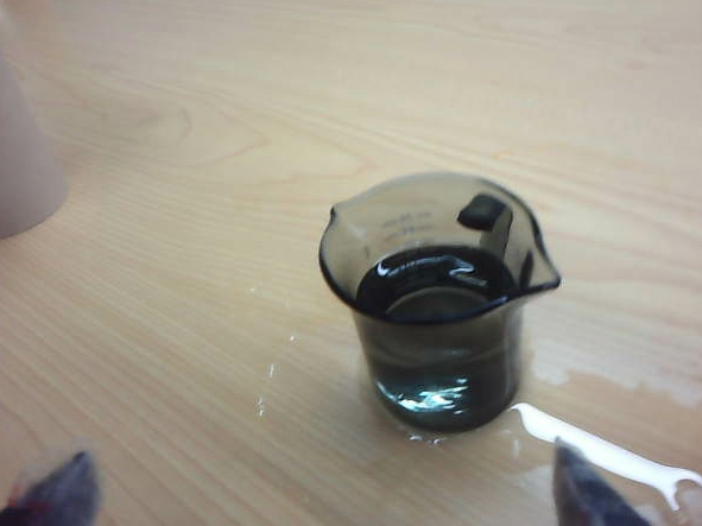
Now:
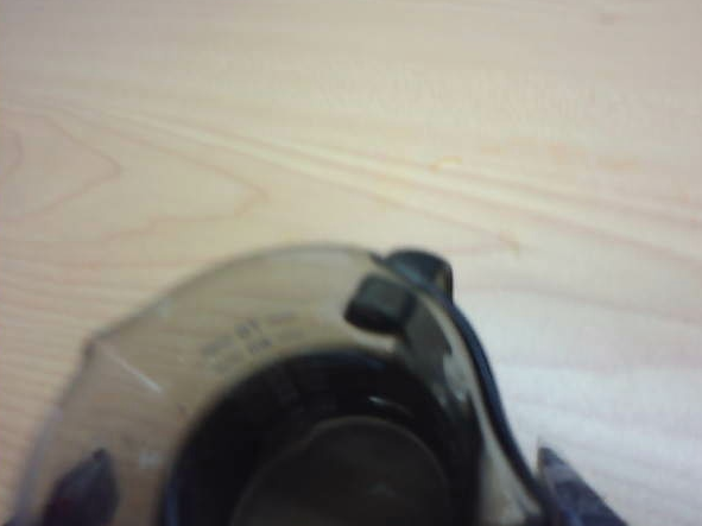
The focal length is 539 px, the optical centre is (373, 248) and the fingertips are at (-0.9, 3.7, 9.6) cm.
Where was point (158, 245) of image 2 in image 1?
[300, 190]
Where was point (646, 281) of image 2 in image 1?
[630, 234]
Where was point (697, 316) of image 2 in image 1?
[659, 255]
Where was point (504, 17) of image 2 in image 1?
[556, 57]
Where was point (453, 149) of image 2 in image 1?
[509, 145]
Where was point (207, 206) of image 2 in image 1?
[332, 168]
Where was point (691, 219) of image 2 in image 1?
[668, 201]
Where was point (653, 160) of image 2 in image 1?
[649, 164]
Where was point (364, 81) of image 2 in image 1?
[445, 94]
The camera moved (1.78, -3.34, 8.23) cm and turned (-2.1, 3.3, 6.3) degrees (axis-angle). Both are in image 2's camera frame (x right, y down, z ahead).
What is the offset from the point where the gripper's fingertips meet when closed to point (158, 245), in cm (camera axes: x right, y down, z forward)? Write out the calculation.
In image 1: (300, 190)
Lens distortion: small
Without the rotation = (300, 190) rotated by (2.1, -3.3, -6.3) degrees = (261, 180)
Parallax in x = 261 - 158 = 103 px
Pixels from centre = 261 - 373 = -112 px
Depth = (focal length × move right - pixels from centre × move ahead) / parallax = (539 × 1.78 - (-112) × 8.23) / 103 = (959.42 - (-921.76)) / 103 = 1881.18 / 103 = 18.3 cm
Right of the camera = (x - centre x) × depth / focal length = (158 - 373) × 18.3 / 539 = -7.3 cm
Down from the camera = (y - centre y) × depth / focal length = (245 - 248) × 18.3 / 539 = -0.1 cm
Offset = (right, down, depth) - fingertips = (-7.3, -0.1, 18.3) - (-0.9, 3.7, 9.6) = (-6.4, -3.8, 8.7) cm
Between the fingers? no
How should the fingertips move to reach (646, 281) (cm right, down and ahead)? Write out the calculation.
In image 1: (630, 234)
Lens distortion: small
Without the rotation = (630, 234) rotated by (2.1, -3.3, -6.3) degrees = (589, 189)
Parallax in y = 189 - 281 = -92 px
Pixels from centre = 189 - 248 = -59 px
Depth = (focal length × move down - pixels from centre × move ahead) / parallax = (539 × (-3.34) - (-59) × 8.23) / (-92) = (-1800.26 - (-485.57)) / (-92) = -1314.69 / (-92) = 14.3 cm
Right of the camera = (x - centre x) × depth / focal length = (646 - 373) × 14.3 / 539 = 7.2 cm
Down from the camera = (y - centre y) × depth / focal length = (281 - 248) × 14.3 / 539 = 0.9 cm
Offset = (right, down, depth) - fingertips = (7.2, 0.9, 14.3) - (-0.9, 3.7, 9.6) = (8.1, -2.8, 4.7) cm
Between the fingers? no
